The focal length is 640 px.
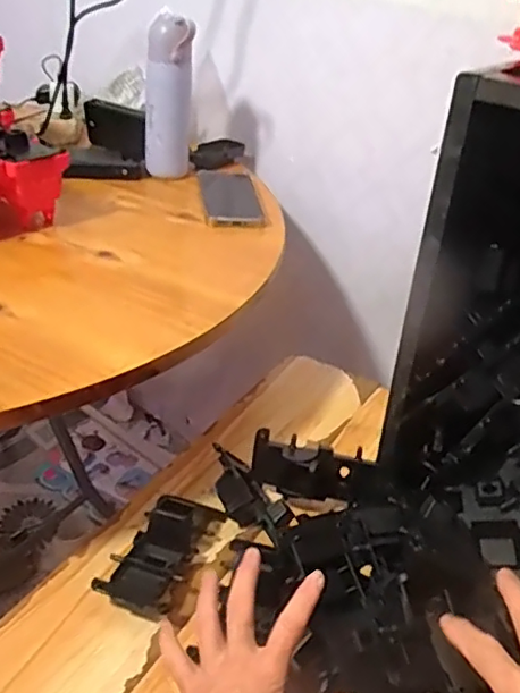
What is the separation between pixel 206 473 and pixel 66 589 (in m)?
0.194

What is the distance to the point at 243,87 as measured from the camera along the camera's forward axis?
106.1 centimetres

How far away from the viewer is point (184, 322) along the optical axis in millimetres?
634

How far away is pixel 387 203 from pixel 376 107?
0.465 feet

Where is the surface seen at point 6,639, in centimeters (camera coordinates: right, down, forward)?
(-21.3, 24.5, 53.8)

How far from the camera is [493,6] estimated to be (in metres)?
0.794

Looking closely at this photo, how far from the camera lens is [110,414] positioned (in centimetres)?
155.3

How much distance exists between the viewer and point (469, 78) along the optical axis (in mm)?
480

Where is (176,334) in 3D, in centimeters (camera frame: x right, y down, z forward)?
(-8.0, -1.3, 60.9)

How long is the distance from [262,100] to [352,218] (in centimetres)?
24.6

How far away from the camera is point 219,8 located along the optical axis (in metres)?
1.031

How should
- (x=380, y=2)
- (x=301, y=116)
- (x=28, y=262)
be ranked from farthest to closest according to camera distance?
(x=301, y=116)
(x=380, y=2)
(x=28, y=262)

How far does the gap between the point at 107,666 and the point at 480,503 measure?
1.132 feet

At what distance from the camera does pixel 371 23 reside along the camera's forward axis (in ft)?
2.957

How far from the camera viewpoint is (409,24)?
0.864 metres

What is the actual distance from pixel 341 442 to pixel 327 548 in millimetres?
244

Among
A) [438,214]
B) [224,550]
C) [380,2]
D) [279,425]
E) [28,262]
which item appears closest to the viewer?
[438,214]

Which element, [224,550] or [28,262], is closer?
[224,550]

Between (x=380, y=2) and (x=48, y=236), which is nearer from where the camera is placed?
(x=48, y=236)

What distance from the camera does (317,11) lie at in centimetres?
94.5

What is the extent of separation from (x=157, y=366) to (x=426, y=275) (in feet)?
0.833

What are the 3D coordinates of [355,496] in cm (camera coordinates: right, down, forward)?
(9.9, 15.4, 66.8)
